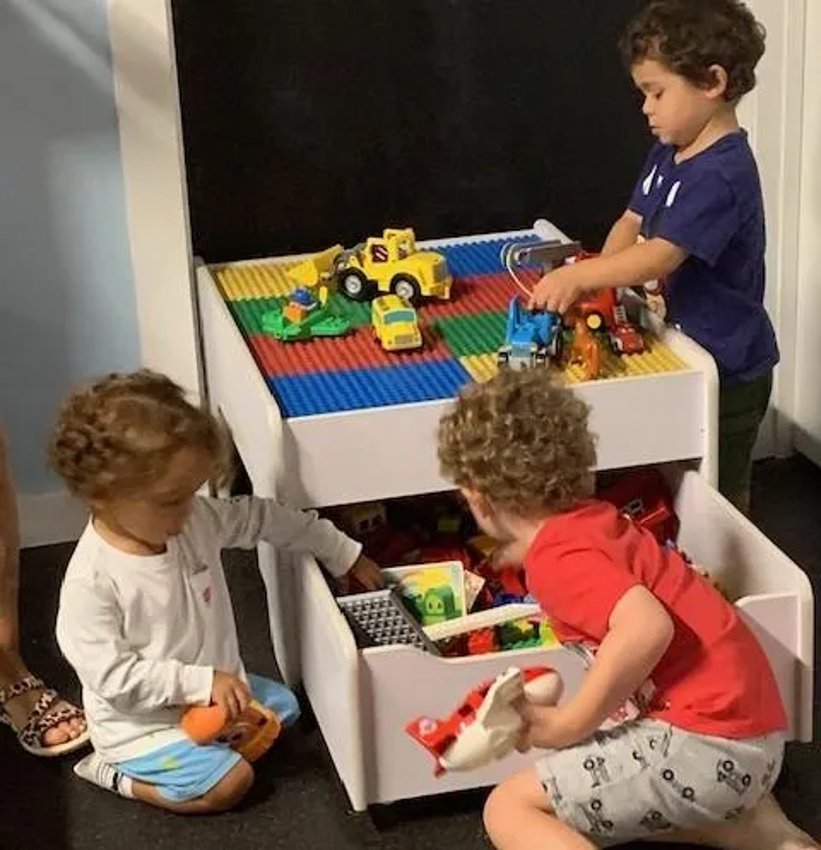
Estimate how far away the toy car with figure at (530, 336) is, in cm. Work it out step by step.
Edges: (517, 296), (517, 367)
True size ≈ 7.7 cm
Size in pixels = 367 - 296 = 71 px
Focal length ≈ 1650 px
Depth = focal length × true size / size in pixels = 1650 × 7.7 / 71 = 178.9 cm
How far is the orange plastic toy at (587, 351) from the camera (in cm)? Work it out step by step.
Edges: (585, 319), (587, 380)
True size ≈ 6.6 cm
Size in pixels = √((587 - 585)² + (380 - 319)²) = 61 px
Depth = focal length × true size / size in pixels = 1650 × 6.6 / 61 = 178.5 cm
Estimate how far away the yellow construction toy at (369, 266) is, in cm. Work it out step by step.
Edges: (286, 274), (453, 279)
True size ≈ 20.3 cm
Size in pixels = √((453 - 286)² + (279 - 274)²) = 167 px
Depth = focal length × true size / size in pixels = 1650 × 20.3 / 167 = 200.6 cm
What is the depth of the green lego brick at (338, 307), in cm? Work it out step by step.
Edges: (233, 316), (369, 311)
True size ≈ 16.4 cm
Size in pixels = √((369 - 233)² + (316 - 311)²) = 136 px
Depth = focal length × true size / size in pixels = 1650 × 16.4 / 136 = 199.0 cm
